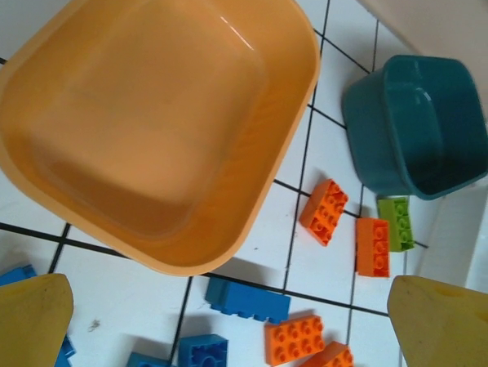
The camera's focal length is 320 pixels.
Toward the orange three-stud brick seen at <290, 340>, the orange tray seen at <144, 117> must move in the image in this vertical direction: down.
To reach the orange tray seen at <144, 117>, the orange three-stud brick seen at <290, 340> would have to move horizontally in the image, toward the left.
